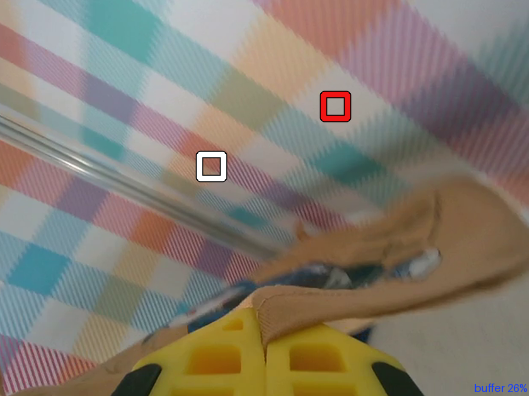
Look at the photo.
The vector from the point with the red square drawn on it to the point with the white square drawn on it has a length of 29.5 centimetres.
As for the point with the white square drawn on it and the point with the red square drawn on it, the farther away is the point with the white square drawn on it.
